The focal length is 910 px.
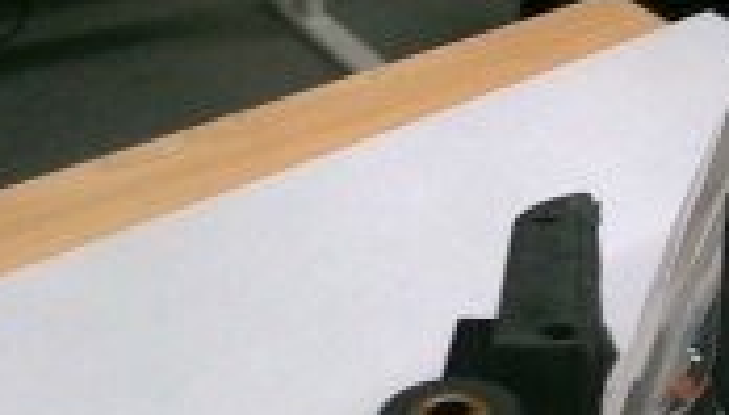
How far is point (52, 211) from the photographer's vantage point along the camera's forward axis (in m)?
0.470

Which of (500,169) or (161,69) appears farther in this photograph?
(161,69)

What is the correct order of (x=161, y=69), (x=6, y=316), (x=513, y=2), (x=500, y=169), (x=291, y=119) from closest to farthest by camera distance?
(x=6, y=316)
(x=500, y=169)
(x=291, y=119)
(x=161, y=69)
(x=513, y=2)

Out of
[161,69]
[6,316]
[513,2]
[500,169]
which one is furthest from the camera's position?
[513,2]

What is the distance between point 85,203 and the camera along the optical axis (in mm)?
473

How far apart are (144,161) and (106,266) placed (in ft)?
0.321

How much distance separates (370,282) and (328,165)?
0.088m

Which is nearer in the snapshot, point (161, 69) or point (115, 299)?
point (115, 299)

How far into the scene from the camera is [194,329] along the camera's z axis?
15.32 inches

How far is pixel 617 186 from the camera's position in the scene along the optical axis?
46.4 cm

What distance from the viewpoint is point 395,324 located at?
389 mm

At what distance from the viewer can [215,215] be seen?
443mm

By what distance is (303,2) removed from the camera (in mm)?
1837

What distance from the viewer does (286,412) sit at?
355 mm

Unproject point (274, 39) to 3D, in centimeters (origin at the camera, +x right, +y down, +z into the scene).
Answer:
(-16.5, -32.9, 188.3)

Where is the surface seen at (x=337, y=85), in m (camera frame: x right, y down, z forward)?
(-0.013, -0.072, 0.559)

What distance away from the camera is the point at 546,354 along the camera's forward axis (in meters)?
0.076

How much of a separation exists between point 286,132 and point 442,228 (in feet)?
0.411

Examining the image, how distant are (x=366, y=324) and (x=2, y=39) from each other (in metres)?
1.635

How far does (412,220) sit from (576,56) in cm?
21.3

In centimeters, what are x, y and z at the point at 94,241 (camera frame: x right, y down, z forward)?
(-11.3, 1.5, 43.0)

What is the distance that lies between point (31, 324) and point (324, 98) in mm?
218

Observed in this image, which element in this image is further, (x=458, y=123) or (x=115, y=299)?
(x=458, y=123)
